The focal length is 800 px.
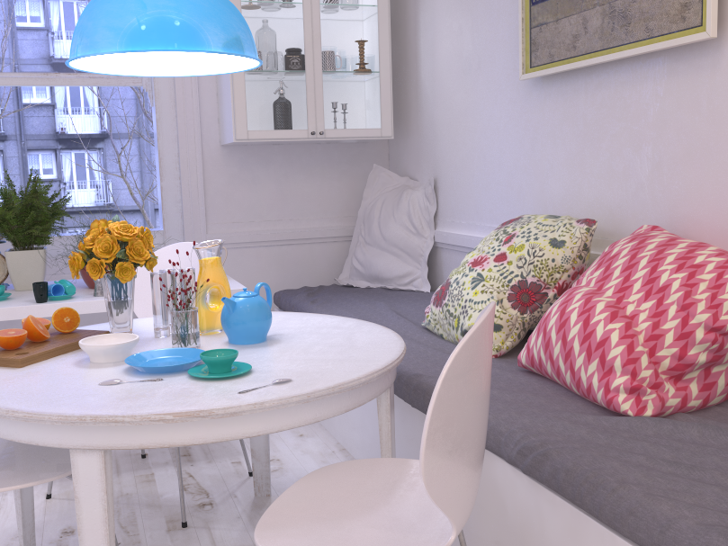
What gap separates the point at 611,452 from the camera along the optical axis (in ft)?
5.43

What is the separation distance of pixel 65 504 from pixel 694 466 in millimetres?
2044

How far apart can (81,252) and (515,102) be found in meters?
1.79

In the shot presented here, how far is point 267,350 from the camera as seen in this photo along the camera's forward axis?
2063mm

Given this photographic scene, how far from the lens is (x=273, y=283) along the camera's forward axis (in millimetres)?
4346

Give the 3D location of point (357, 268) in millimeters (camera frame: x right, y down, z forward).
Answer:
(-33, -23, 4145)

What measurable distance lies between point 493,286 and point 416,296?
1197 millimetres

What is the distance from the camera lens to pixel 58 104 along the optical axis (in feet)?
22.8

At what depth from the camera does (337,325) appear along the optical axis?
7.77 ft

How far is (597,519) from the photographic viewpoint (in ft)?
5.17

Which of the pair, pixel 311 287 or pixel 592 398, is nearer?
pixel 592 398

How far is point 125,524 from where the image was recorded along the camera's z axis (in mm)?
2513

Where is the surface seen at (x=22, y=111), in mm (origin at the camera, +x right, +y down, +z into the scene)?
(-2949, -1389, 6871)

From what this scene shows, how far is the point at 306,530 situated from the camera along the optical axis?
1452 millimetres

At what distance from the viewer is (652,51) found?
2321 millimetres

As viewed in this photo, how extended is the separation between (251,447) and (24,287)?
4.59 ft

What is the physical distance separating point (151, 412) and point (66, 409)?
18 cm

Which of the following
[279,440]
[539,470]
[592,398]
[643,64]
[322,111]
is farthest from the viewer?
[322,111]

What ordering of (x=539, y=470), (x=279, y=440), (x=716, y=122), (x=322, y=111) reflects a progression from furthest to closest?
(x=322, y=111), (x=279, y=440), (x=716, y=122), (x=539, y=470)

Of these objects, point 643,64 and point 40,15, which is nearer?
point 643,64

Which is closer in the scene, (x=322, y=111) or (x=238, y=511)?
(x=238, y=511)

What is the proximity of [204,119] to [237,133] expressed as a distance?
0.42m

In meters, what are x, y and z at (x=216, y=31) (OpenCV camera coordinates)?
(-0.40, -0.66, 2.18)
